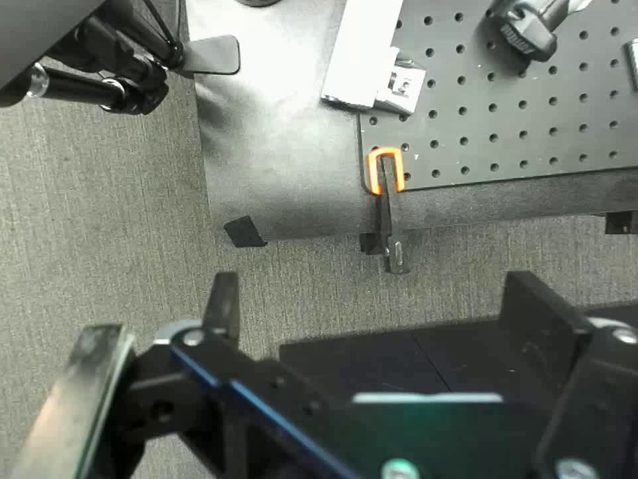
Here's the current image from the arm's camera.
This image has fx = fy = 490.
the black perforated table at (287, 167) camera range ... 18 inches
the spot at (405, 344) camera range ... 48 inches
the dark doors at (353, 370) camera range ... 43 inches
